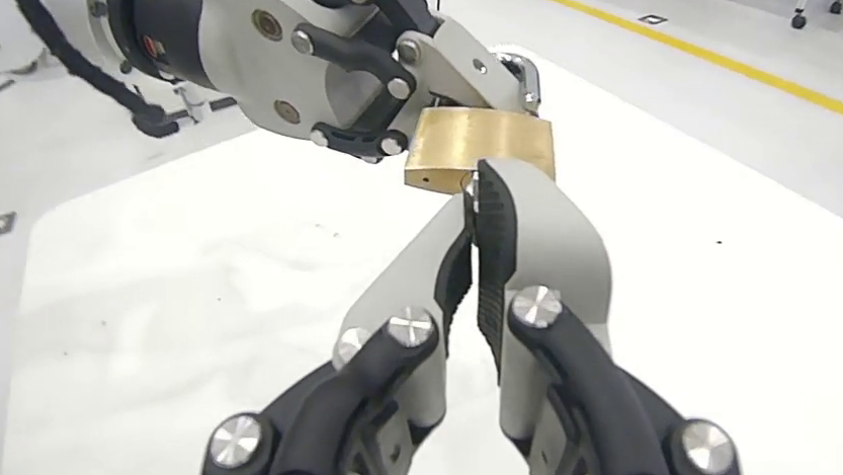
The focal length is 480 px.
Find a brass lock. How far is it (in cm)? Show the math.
Pixel: (453, 138)
Opposite edges: (410, 150), (553, 150)
Apparent size = 553 − 410 = 143 px
True size ≈ 4.4 cm
Depth = focal length × true size ÷ apparent size = 480 × 4.4 ÷ 143 = 14.8 cm
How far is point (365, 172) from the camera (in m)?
0.478
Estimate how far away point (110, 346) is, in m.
0.353
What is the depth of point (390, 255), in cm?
39.1
